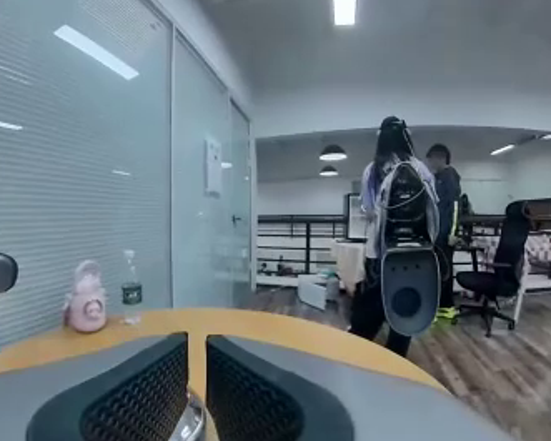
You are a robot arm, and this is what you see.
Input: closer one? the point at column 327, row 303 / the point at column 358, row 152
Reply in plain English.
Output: Looks like the point at column 327, row 303.
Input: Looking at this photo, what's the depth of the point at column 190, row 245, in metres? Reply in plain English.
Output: Looks like 1.64m.
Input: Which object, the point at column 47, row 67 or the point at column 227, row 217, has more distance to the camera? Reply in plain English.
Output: The point at column 227, row 217 is farther.
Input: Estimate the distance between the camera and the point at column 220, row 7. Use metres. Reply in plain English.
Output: Somewhere near 2.15m.
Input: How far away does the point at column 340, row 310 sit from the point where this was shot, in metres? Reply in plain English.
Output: Looks like 2.81m.
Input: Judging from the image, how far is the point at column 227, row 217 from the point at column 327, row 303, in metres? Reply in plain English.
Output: They're about 1.60m apart.
